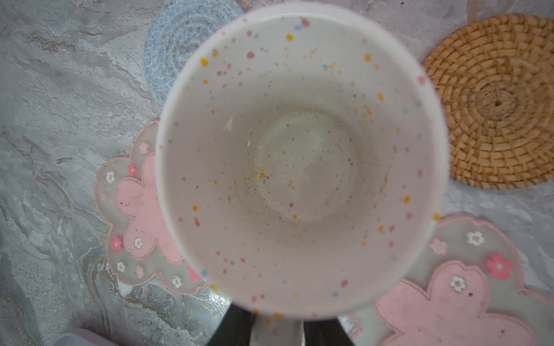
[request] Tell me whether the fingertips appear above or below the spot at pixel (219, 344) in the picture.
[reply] above
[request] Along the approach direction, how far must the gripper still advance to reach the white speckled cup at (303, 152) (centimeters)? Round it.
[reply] 5 centimeters
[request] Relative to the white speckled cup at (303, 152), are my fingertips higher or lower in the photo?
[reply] lower
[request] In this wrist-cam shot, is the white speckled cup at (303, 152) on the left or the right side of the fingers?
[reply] right
